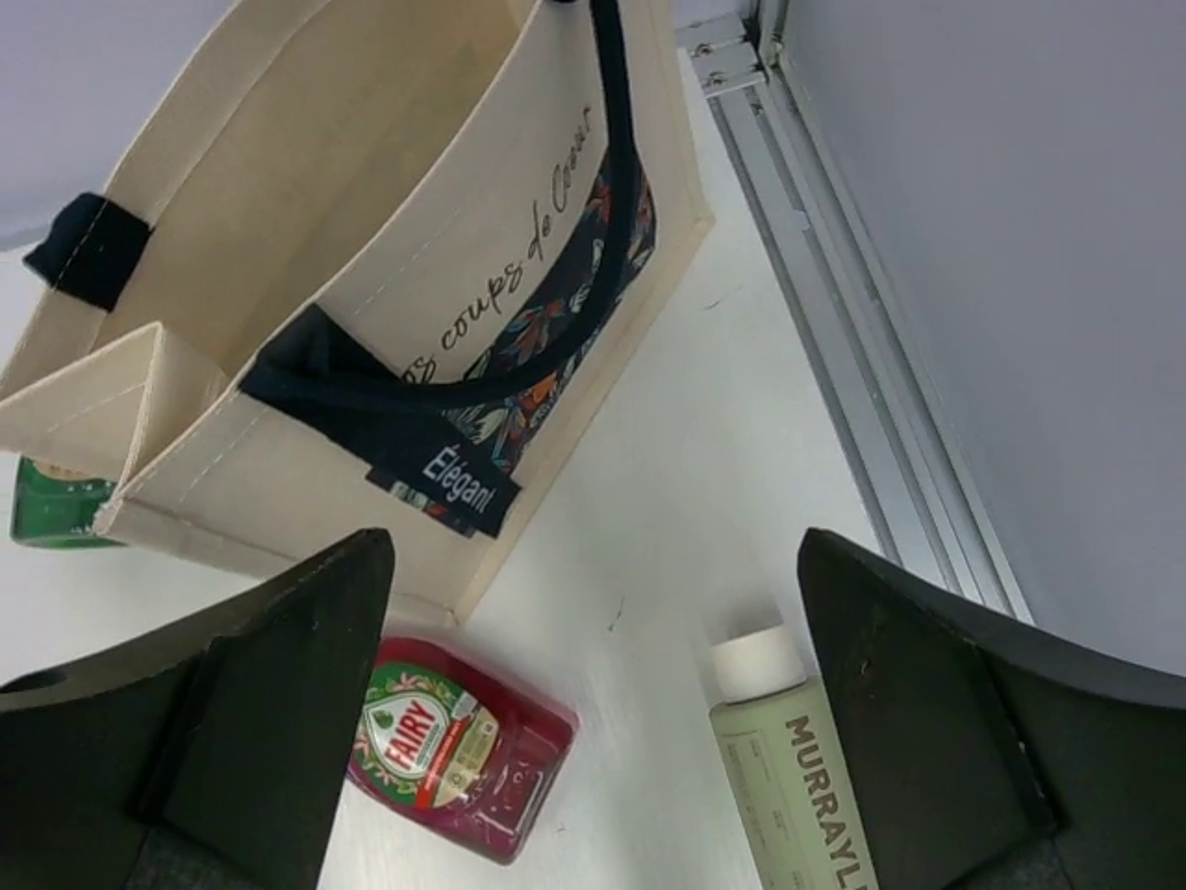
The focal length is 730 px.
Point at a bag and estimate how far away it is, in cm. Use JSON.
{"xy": [356, 264], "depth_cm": 23.4}
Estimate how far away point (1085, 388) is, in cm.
35.8
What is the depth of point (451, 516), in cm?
40.3
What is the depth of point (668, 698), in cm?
44.6
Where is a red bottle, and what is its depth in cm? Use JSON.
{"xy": [458, 750], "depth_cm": 40.0}
